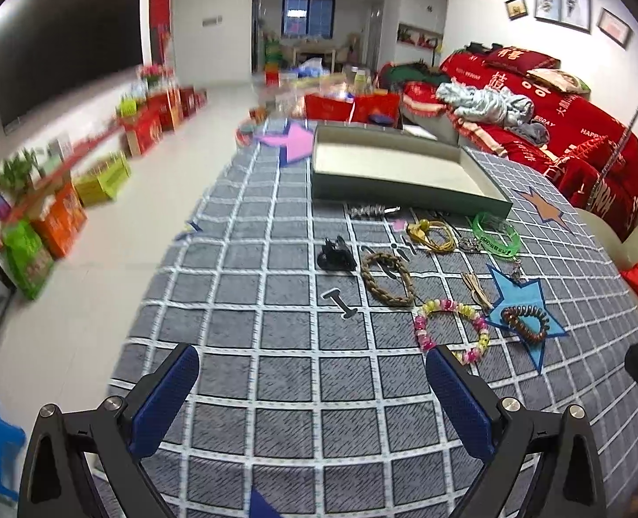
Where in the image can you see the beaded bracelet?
(451, 330)

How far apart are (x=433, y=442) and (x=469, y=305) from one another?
135 mm

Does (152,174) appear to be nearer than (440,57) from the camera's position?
Yes

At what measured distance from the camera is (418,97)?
1914mm

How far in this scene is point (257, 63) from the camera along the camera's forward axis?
162.19 inches

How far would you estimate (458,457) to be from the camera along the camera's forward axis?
0.13 m

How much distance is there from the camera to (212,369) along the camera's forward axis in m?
0.17

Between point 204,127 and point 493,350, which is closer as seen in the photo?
point 493,350

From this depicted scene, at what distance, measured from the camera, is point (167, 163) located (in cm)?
161.2

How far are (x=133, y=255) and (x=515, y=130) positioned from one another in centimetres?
219.6

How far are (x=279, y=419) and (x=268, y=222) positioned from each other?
0.20 m

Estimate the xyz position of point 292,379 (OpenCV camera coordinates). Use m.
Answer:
(-0.018, 0.083, 0.174)

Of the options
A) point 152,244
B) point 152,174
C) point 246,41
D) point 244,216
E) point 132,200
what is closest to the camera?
point 244,216

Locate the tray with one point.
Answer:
(401,174)

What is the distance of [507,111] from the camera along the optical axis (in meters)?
1.23

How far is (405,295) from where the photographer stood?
0.23 metres

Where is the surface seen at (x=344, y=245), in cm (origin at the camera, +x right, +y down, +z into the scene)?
(2.4, -1.3, 25.1)

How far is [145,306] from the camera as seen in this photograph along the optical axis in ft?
0.66

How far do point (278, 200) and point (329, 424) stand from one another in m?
0.25
